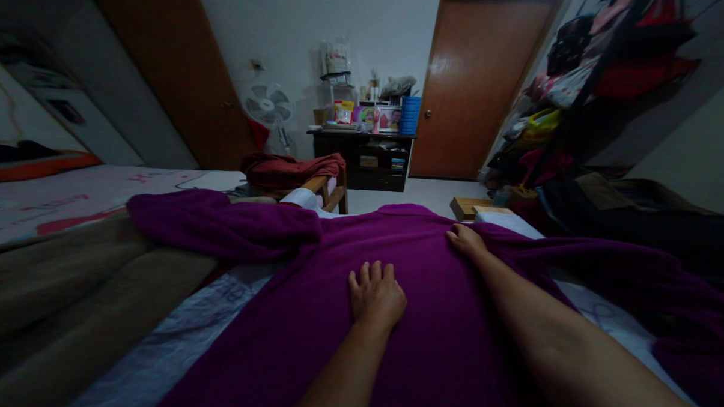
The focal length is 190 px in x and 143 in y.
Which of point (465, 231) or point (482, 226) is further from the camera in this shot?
point (482, 226)

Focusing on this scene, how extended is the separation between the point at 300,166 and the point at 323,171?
0.092 metres

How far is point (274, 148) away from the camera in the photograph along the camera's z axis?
227.0 centimetres

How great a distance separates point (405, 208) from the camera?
0.603 m

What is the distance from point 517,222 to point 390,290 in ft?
1.553

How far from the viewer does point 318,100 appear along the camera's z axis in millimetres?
1632

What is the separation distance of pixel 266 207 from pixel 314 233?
0.120m

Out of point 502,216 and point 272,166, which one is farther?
point 272,166

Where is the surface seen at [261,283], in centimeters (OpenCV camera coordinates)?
(-18.8, 20.0, 37.0)

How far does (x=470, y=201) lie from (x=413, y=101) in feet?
3.455

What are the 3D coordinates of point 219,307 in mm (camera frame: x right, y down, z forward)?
(-212, 207, 300)

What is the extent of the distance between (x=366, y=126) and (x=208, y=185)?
1222 mm

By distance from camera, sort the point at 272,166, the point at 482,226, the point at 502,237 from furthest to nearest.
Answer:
the point at 272,166
the point at 482,226
the point at 502,237

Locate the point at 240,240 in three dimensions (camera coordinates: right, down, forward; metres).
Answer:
(-0.189, 0.078, 0.314)

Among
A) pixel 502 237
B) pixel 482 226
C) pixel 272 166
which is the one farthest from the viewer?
pixel 272 166

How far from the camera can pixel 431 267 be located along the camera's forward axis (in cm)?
39.6

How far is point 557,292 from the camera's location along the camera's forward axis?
0.907 feet

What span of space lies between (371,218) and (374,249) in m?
0.135

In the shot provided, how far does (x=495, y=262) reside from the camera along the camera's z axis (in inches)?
13.47

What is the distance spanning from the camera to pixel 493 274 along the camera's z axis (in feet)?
1.048

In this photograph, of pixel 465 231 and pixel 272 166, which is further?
pixel 272 166

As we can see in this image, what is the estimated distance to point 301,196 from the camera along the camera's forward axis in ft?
1.761

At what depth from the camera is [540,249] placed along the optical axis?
0.340 metres
